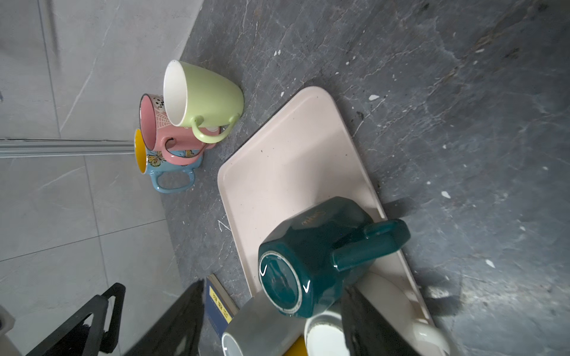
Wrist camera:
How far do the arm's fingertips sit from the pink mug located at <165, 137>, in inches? 11.9 in
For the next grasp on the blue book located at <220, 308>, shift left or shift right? Left
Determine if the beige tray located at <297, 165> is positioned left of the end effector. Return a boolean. False
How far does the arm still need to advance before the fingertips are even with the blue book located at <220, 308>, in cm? 21.6 cm
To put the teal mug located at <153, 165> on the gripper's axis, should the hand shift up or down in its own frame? Down
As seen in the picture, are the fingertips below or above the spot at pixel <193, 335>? Above
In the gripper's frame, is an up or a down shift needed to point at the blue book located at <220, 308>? Down
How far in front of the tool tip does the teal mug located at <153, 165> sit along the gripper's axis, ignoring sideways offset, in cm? 28.5 cm
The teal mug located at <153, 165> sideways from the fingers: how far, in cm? Left: 23.3 cm
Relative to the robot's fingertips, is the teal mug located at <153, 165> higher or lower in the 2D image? Higher
